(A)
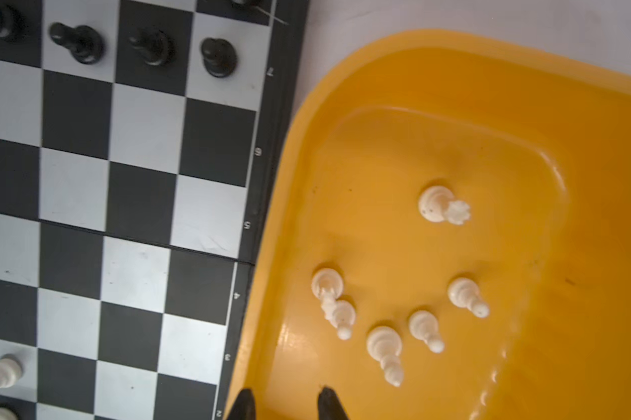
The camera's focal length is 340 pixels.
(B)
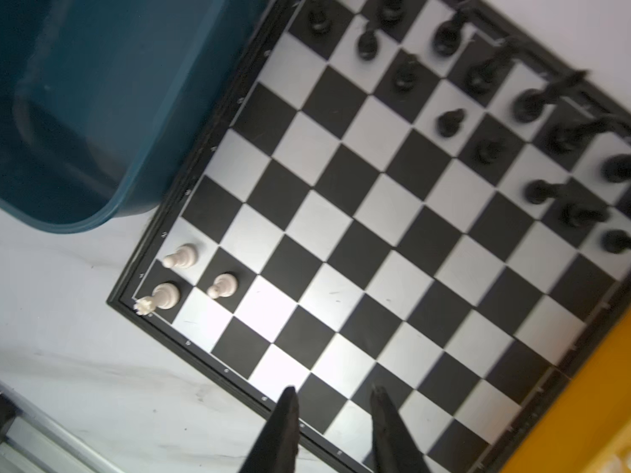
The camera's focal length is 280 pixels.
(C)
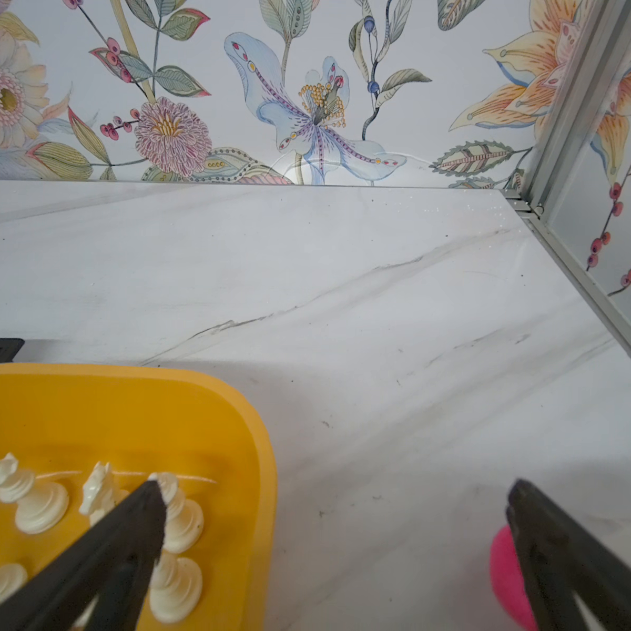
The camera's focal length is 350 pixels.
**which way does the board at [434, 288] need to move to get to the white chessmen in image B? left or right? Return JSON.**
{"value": "left"}

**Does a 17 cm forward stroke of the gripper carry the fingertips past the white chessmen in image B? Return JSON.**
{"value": true}

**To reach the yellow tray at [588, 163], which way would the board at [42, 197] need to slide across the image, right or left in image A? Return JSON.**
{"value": "right"}

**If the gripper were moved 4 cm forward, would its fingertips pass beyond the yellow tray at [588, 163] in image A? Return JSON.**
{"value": false}

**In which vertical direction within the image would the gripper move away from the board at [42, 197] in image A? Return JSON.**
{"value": "down"}

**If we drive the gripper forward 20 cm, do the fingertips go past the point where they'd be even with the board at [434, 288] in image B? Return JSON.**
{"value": true}

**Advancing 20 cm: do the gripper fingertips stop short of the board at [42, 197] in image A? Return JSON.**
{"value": false}

